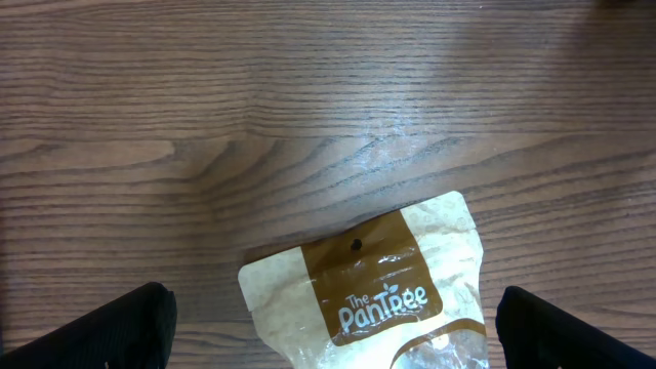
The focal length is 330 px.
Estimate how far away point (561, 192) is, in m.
0.224
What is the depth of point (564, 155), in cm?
22.2
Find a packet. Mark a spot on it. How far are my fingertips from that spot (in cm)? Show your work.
Where the fingertips would meet: pixel (325, 303), depth ≈ 9.5 cm
Packet: pixel (363, 298), depth ≈ 20.0 cm
Ahead = object depth - fingertip depth = 20.0 - 9.5 = 10.5 cm
Right of the fingertips ≈ 2.2 cm
Down from the fingertips ≈ 3.4 cm
Distance = √(ahead² + right² + down²) = √(10.5² + 2.2² + 3.4²) = 11.3 cm
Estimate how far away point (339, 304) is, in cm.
20.0
